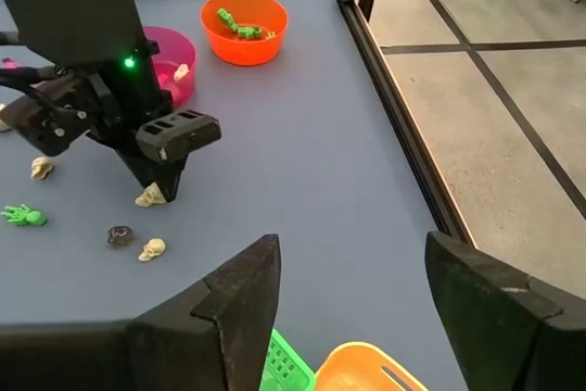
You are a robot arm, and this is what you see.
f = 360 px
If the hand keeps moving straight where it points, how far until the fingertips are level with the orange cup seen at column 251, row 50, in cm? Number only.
40.0

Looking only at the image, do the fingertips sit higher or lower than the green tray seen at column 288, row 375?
higher

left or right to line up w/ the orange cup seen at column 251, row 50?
left

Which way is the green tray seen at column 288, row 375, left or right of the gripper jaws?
left

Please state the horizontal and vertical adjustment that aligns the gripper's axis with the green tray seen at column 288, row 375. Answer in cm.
left by 3.4, then down by 16.8

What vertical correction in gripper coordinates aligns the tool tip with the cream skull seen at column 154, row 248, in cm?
down by 10.4

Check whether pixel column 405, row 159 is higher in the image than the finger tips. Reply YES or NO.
YES

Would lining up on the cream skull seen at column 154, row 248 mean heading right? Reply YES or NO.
NO

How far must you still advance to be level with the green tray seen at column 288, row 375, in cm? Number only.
10.7

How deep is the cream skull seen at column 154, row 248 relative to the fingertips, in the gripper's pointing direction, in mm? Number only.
188

